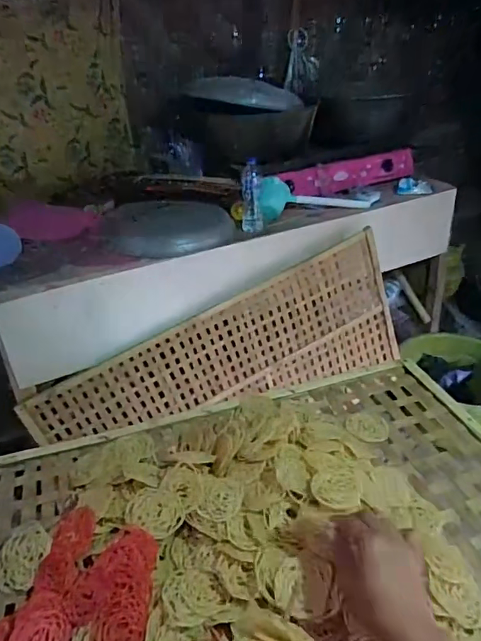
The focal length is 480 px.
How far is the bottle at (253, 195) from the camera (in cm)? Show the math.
Opposite edges: (251, 158), (253, 234)
Actual span ≈ 24.3 cm
Span in pixels = √((253 − 251)² + (234 − 158)²) = 76 px
Depth = focal length × actual span ÷ span in pixels = 480 × 24.3 ÷ 76 = 153.5 cm
